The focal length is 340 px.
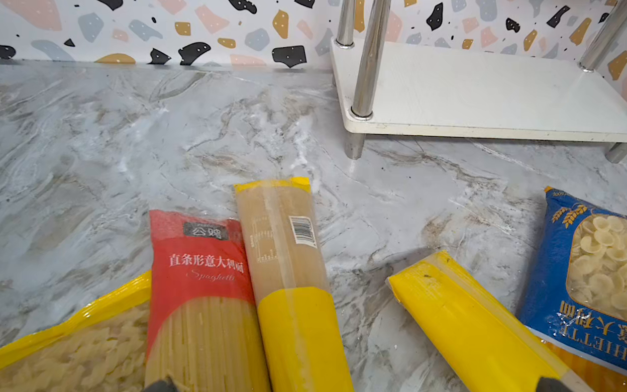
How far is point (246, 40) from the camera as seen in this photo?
1.919 ft

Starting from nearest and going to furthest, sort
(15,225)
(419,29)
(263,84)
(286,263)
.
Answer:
(286,263) < (15,225) < (263,84) < (419,29)

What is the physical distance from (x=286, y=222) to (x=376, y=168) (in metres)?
0.170

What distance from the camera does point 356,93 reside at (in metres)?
0.400

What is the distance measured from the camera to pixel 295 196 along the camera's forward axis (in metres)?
0.378

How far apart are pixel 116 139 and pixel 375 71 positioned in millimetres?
318

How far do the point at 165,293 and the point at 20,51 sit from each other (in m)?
0.472

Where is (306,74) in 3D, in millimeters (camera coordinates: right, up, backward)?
(-7, 188, -584)

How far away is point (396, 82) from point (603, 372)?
1.302 ft

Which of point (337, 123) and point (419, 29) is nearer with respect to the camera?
point (337, 123)

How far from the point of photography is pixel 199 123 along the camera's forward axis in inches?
19.04

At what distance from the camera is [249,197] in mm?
369

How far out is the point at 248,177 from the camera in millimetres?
430

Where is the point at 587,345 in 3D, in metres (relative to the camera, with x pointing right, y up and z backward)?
(0.270, -0.137, -0.288)

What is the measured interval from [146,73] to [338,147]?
297 mm

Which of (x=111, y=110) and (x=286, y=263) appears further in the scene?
(x=111, y=110)

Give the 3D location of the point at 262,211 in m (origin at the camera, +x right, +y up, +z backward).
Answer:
(-0.049, -0.016, -0.352)

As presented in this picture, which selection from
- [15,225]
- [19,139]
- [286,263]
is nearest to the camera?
[286,263]

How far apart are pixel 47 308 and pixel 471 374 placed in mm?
358

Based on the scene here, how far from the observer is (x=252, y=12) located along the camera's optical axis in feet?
1.821

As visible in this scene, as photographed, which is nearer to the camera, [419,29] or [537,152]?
[537,152]

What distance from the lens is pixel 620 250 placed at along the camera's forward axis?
0.323 metres

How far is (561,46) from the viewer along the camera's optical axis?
672 millimetres
